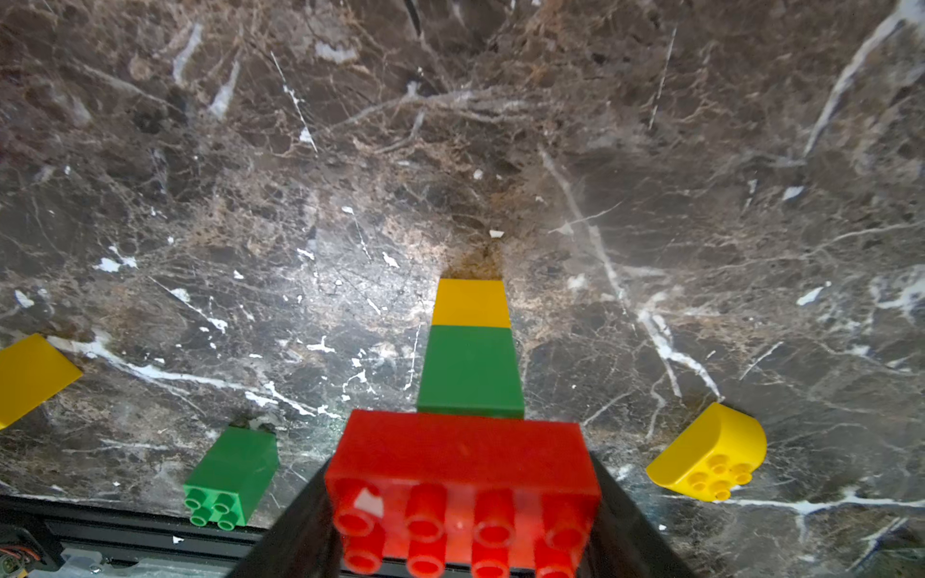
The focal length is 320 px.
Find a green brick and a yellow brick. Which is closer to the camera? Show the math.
Green brick: at (470, 376), depth ≈ 10.4 cm
Yellow brick: at (470, 304), depth ≈ 14.0 cm
Comparison: 10.4 < 14.0
Answer: green brick
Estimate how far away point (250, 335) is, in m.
0.182
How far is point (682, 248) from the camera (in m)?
0.150
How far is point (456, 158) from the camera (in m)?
0.137
